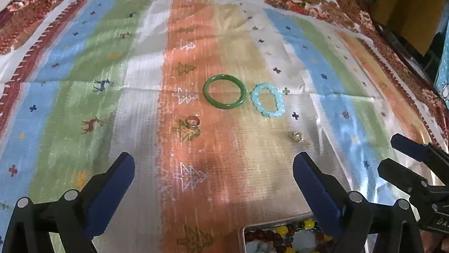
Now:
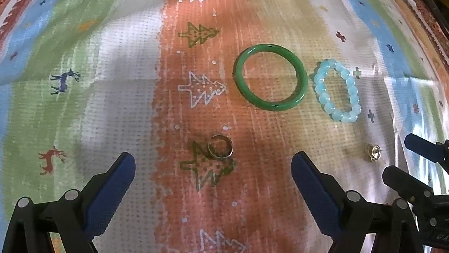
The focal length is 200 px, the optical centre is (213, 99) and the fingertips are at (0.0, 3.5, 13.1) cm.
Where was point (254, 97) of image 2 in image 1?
[214, 101]
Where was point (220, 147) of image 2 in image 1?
[193, 124]
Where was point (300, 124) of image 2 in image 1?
[240, 115]
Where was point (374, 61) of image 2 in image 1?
[303, 84]
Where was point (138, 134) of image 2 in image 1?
[149, 114]
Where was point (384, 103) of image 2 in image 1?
[309, 109]
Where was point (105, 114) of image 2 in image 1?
[130, 103]
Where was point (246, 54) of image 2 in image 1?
[211, 80]
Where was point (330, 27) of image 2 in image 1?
[269, 65]
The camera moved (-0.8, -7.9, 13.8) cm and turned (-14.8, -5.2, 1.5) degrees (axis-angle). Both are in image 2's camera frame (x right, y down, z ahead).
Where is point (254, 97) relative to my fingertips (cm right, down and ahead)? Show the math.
Same point in image 1: (214, 101)
Lens distortion: small
Without the rotation = (214, 101) rotated by (14.8, 5.2, -1.5) degrees = (232, 48)
Shift in y = 48 − 97 = -49 px
Pixels from centre = 48 − 99 = -51 px
Depth = (focal length × move down − pixels from centre × move ahead) ÷ shift = (200 × (-7.9) − (-51) × 13.8) ÷ (-49) = (-1580 − (-703.8)) ÷ (-49) = -876.2 ÷ (-49) = 17.9 cm
Right of the camera ≈ 3.8 cm
Down from the camera ≈ -0.3 cm
From the fingertips = (right, down, depth) − fingertips = (3.8, -0.3, 17.9) − (0.0, 3.5, 13.1) = (3.8, -3.8, 4.8) cm
If I closed now, would that point be between the fingertips? no
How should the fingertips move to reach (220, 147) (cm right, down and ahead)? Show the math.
Same point in image 1: (193, 124)
Lens distortion: small
Without the rotation = (193, 124) rotated by (14.8, 5.2, -1.5) degrees = (211, 72)
Shift in y = 72 − 147 = -75 px
Pixels from centre = 72 − 99 = -27 px
Depth = (focal length × move down − pixels from centre × move ahead) ÷ shift = (200 × (-7.9) − (-27) × 13.8) ÷ (-75) = (-1580 − (-372.6)) ÷ (-75) = -1207.4 ÷ (-75) = 16.1 cm
Right of the camera = (x − centre x) × depth ÷ focal length = (220 − 213) × 16.1 ÷ 200 = 0.6 cm
Down from the camera = (y − centre y) × depth ÷ focal length = (147 − 99) × 16.1 ÷ 200 = 3.9 cm
From the fingertips = (right, down, depth) − fingertips = (0.6, 3.9, 16.1) − (0.0, 3.5, 13.1) = (0.6, 0.4, 3.0) cm
If I closed now, would that point be between the fingertips? no
